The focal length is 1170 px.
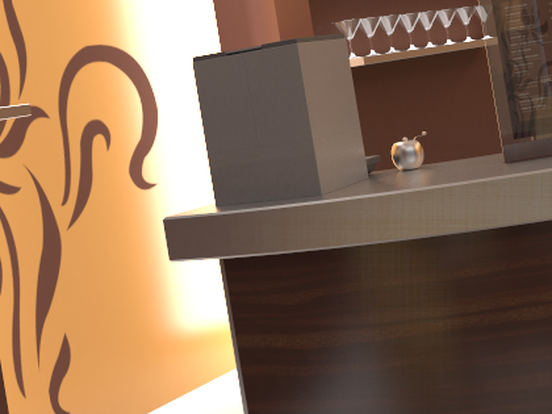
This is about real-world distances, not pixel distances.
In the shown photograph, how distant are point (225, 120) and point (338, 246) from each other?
41cm

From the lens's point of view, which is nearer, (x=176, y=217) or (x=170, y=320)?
(x=176, y=217)

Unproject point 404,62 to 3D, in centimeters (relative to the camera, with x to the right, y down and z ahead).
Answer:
(63, -71, 574)

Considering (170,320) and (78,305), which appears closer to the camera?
(78,305)

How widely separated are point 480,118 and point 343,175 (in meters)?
3.67

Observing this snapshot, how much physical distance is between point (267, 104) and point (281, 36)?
9.53ft

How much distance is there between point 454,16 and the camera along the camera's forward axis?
6.03 m

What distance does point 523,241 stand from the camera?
2378 mm

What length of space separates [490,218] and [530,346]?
11.0 inches

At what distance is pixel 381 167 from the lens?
18.3 feet

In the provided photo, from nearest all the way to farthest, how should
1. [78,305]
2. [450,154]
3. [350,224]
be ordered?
1. [350,224]
2. [78,305]
3. [450,154]

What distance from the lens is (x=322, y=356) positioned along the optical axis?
2499 mm

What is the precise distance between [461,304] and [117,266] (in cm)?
296

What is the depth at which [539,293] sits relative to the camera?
94.1 inches

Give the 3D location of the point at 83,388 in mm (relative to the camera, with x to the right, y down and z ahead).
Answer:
(-807, 754, 4929)

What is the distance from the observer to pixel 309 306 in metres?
2.49

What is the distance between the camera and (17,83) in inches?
186

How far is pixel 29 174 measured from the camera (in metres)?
4.74

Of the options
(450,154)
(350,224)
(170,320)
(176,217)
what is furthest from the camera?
(450,154)

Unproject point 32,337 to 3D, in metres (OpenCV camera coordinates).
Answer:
(-0.98, 0.52, 4.70)

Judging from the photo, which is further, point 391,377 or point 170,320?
point 170,320

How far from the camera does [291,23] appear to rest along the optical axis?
532cm

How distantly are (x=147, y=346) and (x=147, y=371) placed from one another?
0.36ft
